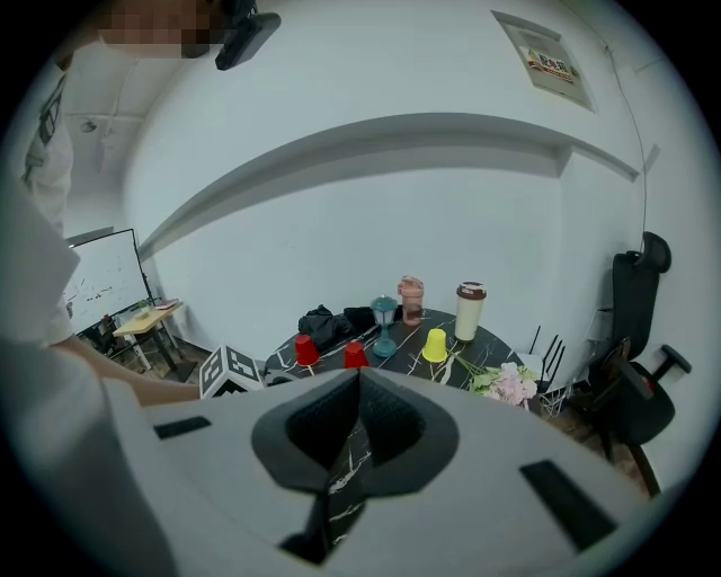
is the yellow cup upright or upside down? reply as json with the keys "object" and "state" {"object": "yellow cup", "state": "upside down"}
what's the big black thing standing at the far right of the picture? it's an office chair with a headrest and armrests.
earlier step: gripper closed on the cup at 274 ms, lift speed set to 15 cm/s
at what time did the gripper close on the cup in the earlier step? 274 ms
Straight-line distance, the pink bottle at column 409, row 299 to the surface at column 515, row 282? About 22.2 inches apart.
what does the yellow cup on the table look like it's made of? plastic, by the look of it
